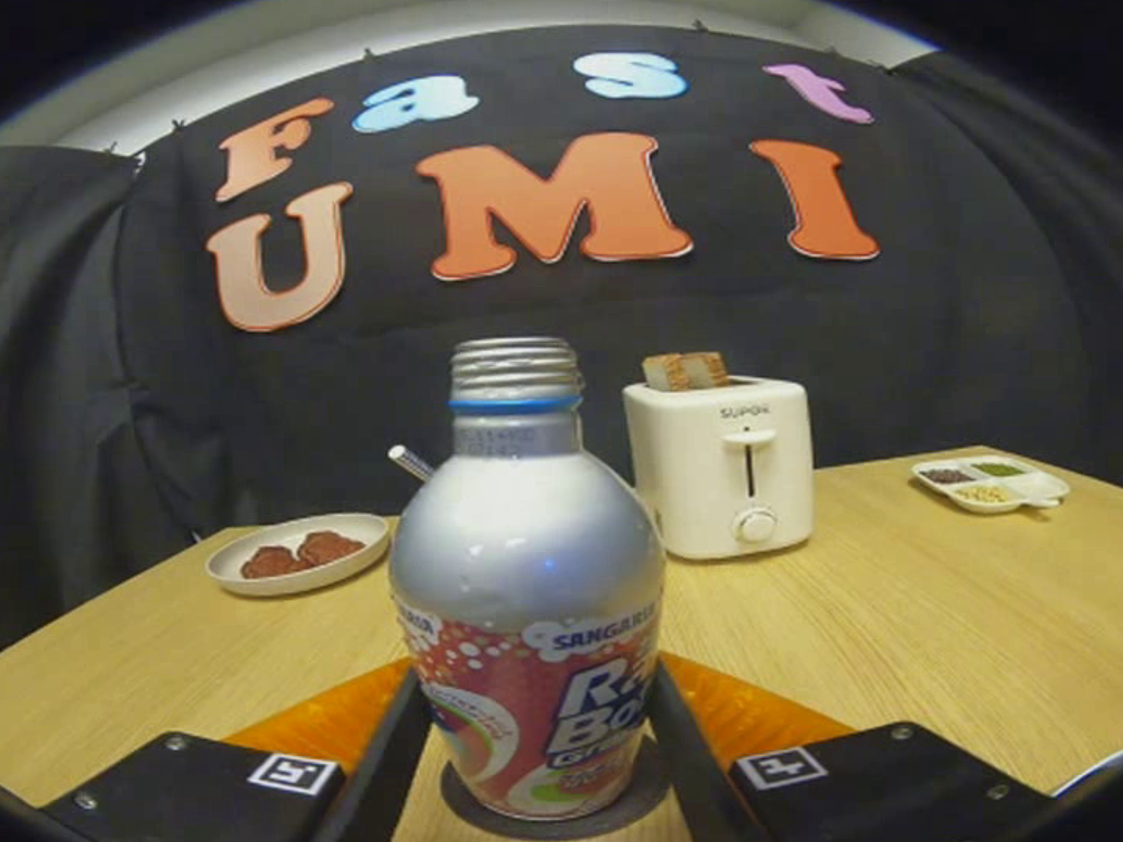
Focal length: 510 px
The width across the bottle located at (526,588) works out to 6 cm.
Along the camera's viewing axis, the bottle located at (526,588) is 10 cm out.
